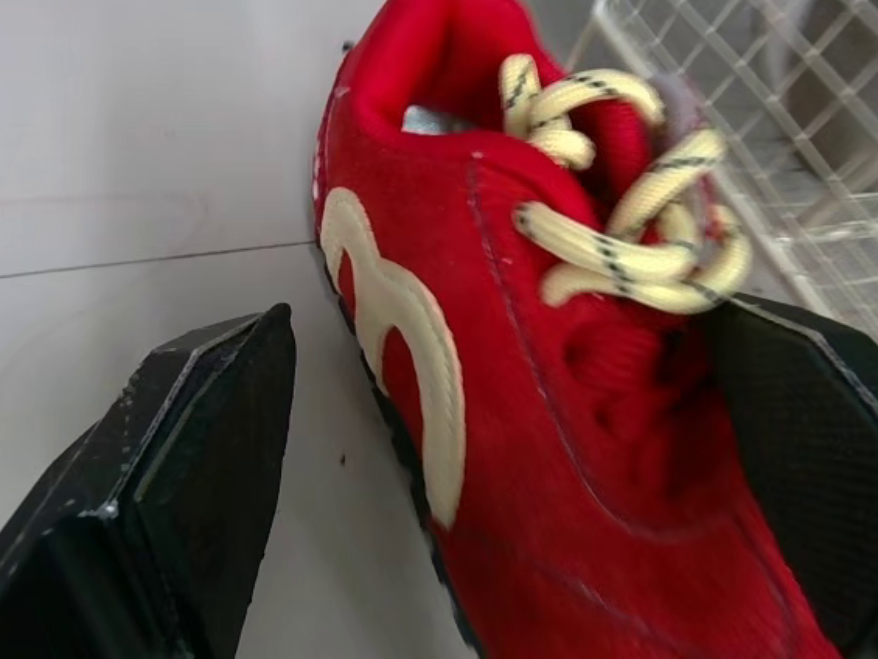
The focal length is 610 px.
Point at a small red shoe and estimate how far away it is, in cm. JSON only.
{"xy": [592, 518], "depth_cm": 7.8}
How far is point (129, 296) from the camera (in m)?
0.124
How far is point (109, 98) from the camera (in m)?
0.149
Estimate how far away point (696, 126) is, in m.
0.095
